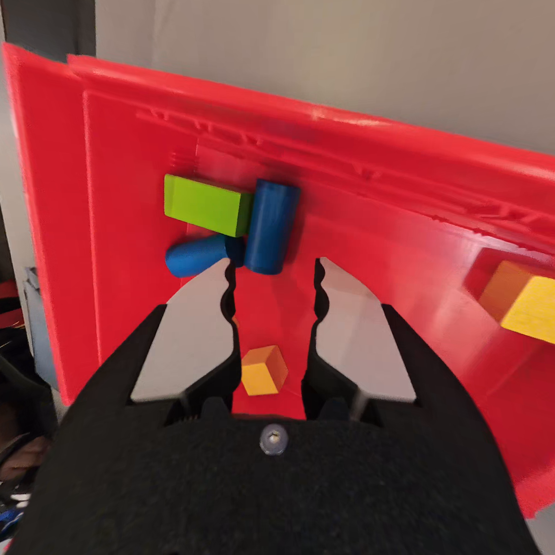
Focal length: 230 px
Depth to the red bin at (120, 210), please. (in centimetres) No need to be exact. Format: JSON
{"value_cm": 15}

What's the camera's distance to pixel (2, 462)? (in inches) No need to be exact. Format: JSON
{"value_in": 19}

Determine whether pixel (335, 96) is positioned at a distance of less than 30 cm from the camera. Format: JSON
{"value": true}

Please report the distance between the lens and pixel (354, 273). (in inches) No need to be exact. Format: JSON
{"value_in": 7}

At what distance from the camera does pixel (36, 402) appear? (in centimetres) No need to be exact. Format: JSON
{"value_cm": 70}

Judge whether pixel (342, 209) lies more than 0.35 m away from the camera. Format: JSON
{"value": false}

